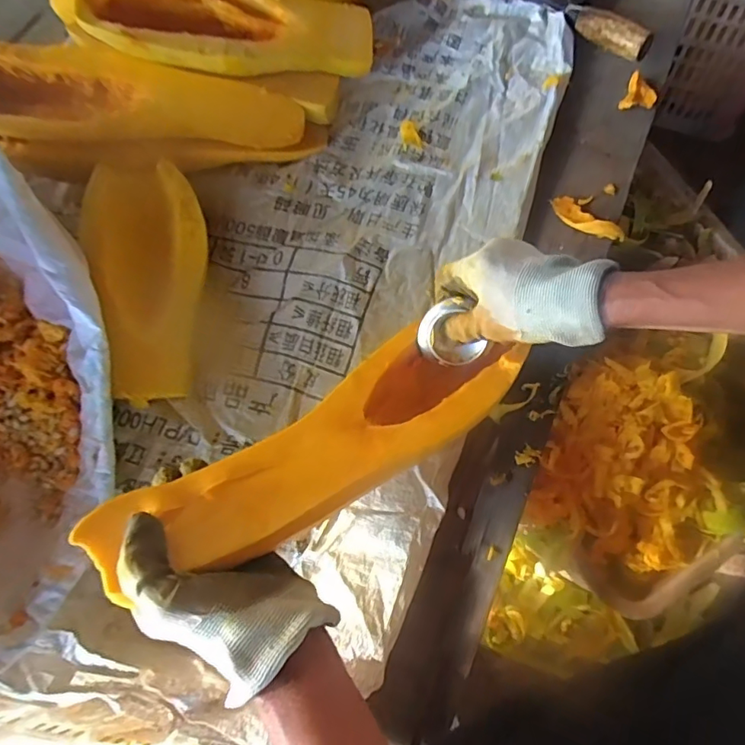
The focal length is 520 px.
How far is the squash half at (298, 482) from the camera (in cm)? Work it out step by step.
Opposite edges: (102, 590), (520, 348)
True size: about 34.9 cm
Apparent size = sqrt((520 - 102)^2 + (590 - 348)^2) = 483 px
Distance from the camera = focal length * true size / apparent size = 520 * 34.9 / 483 = 37.6 cm
